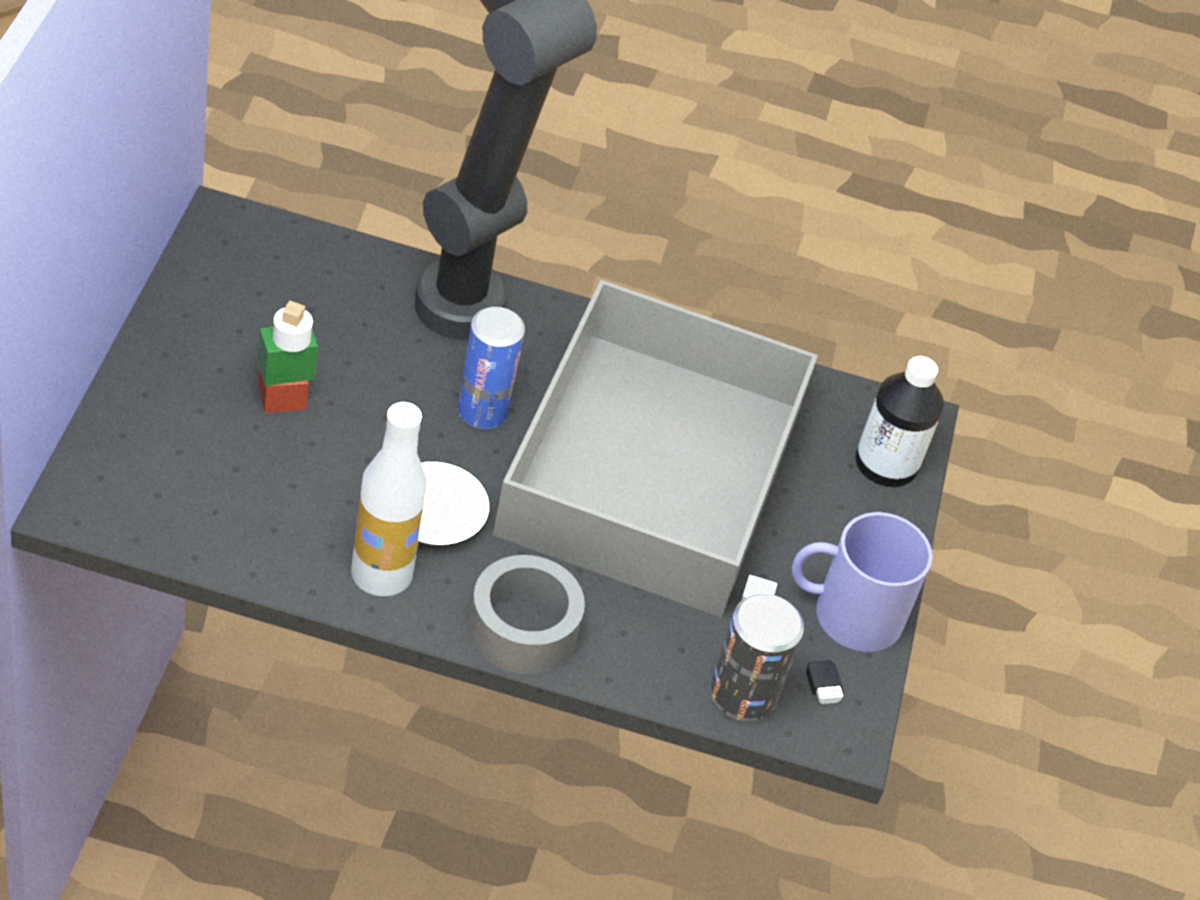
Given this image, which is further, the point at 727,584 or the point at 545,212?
the point at 545,212

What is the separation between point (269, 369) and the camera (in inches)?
92.74

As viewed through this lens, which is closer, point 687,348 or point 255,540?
point 255,540

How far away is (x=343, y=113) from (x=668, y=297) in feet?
2.126

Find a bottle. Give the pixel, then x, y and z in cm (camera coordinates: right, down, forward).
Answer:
(901,425), at (30.6, -2.5, 240.4)

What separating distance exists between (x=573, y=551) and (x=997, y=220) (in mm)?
1930

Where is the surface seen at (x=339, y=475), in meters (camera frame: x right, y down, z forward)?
(-0.260, 0.025, 2.369)

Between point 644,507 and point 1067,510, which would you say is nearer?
point 644,507

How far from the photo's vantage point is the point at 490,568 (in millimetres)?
2262

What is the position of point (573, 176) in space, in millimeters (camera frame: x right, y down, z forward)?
(-44, -457, 3960)

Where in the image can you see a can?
(756, 657)

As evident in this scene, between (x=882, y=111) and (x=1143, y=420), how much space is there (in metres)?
0.776

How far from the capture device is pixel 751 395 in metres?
2.526

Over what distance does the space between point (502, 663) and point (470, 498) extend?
0.200 metres

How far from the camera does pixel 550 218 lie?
3886 millimetres

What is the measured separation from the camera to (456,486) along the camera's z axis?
237.1cm

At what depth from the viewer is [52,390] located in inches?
89.29

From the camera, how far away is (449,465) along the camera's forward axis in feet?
7.777

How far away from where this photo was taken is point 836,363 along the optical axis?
12.376ft
